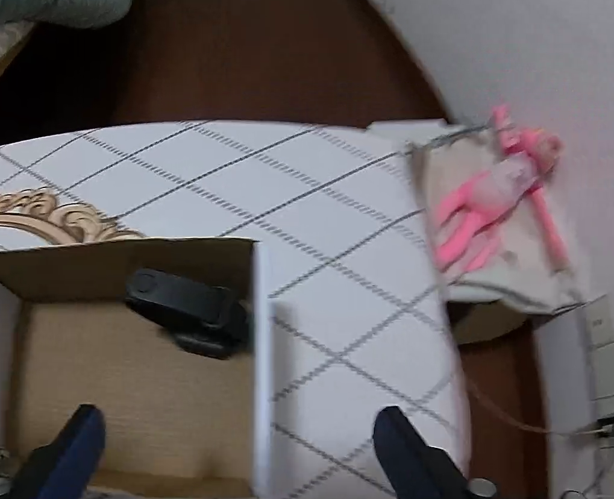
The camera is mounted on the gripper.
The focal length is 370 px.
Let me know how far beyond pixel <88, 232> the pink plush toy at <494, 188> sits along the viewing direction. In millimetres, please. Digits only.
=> 387
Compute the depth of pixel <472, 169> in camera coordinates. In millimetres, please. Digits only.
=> 695
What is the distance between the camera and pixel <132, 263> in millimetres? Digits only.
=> 184
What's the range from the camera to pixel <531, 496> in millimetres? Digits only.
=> 568
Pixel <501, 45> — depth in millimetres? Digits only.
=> 716
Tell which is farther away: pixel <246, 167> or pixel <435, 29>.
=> pixel <435, 29>
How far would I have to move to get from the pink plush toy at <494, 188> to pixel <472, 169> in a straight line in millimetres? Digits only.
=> 80
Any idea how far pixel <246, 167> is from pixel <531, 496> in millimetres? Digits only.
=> 845
